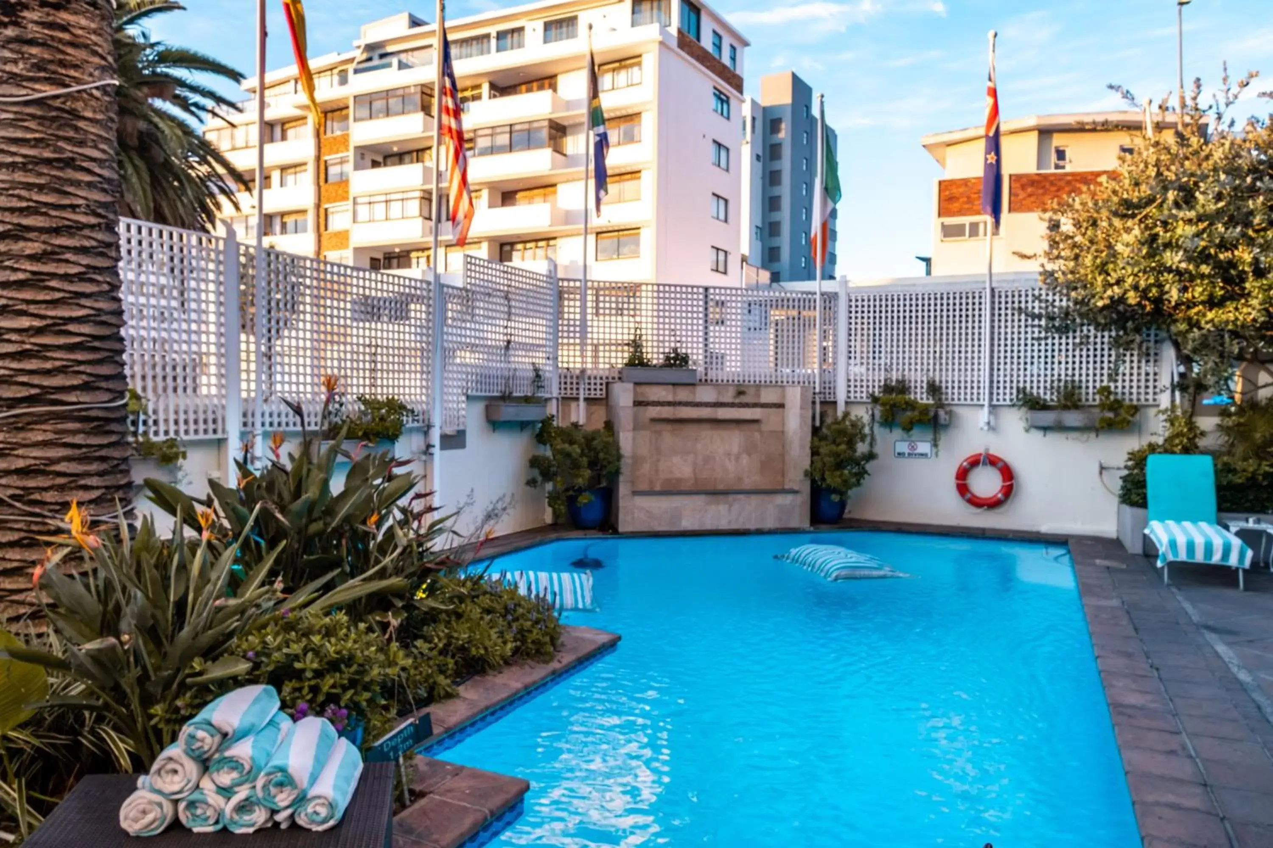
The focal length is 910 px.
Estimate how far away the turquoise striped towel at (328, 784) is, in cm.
267.2
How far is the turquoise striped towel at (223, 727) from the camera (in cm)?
276.6
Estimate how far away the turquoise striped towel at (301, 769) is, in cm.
266.0
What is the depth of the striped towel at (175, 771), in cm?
265.2
